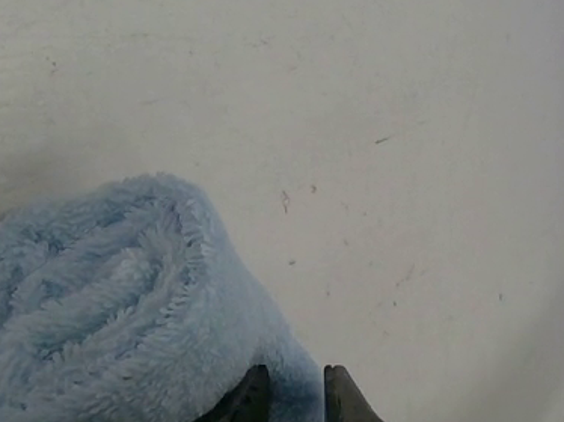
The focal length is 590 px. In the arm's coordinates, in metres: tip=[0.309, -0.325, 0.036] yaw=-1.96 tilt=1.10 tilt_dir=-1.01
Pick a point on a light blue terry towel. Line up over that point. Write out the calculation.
Light blue terry towel: at (95, 324)
Where the gripper would land: (295, 374)
Error right in the picture ≈ -0.052 m
Error up in the picture ≈ 0.016 m
Picture right, in the arm's axes = (cos(yaw), sin(yaw)) = (cos(-1.96), sin(-1.96)) = (-0.379, -0.925)
Picture up, in the arm's axes = (-sin(yaw), cos(yaw)) = (0.925, -0.379)
Move = error right · picture right + error up · picture up = -0.052 · (-0.379, -0.925) + 0.016 · (0.925, -0.379) = (0.035, 0.042) m
Goal = tip + move = (0.309, -0.325) + (0.035, 0.042) = (0.344, -0.283) m
Distance to move = √(0.035² + 0.042²) = 0.055 m
Already lined up (within 0.02 m)? 0.055 ≥ 0.02, so no
